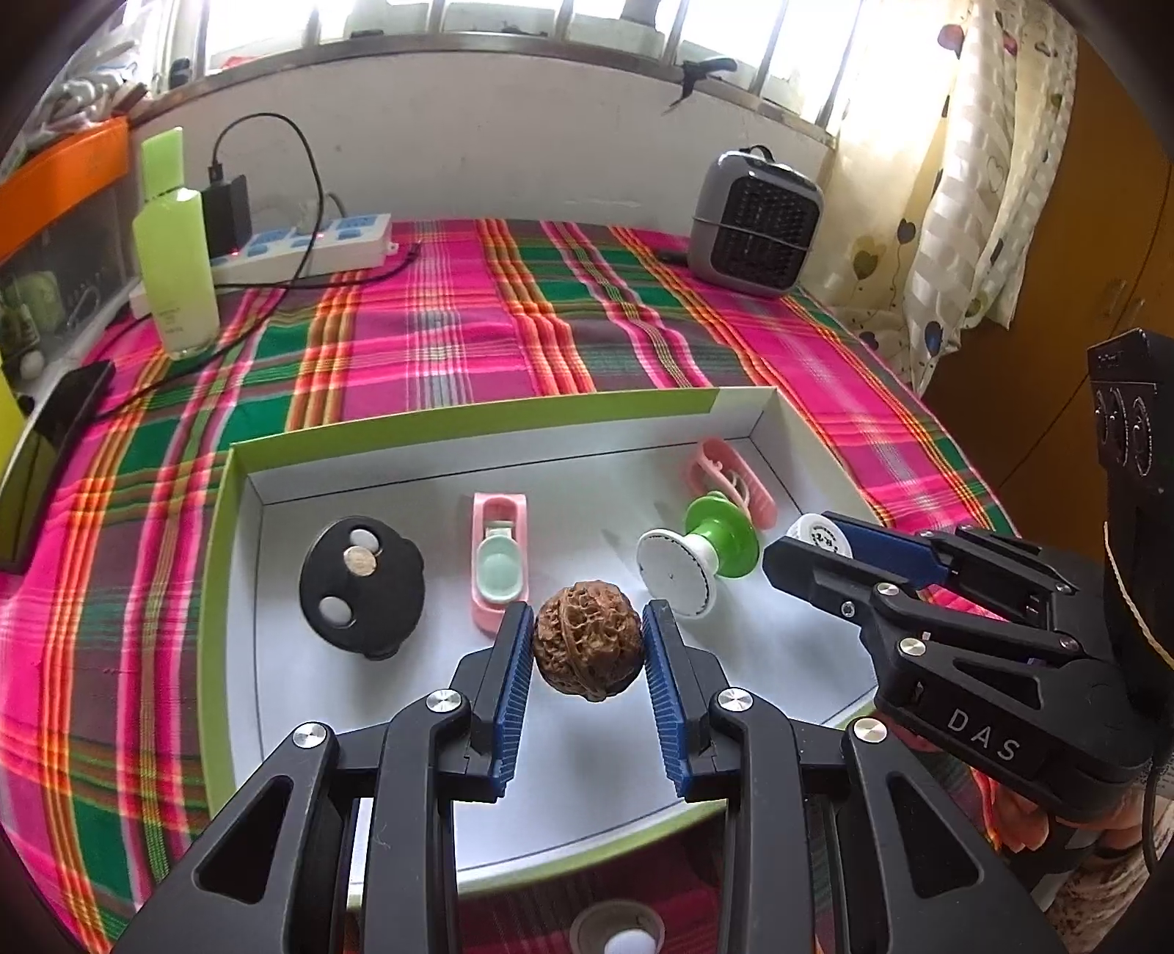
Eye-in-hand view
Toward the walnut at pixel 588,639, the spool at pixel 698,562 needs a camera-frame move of 3 centimetres to the left, 1 centimetre down and 3 centimetres back.
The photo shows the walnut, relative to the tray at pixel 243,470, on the right.
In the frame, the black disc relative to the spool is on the left.
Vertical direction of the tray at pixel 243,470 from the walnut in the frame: up
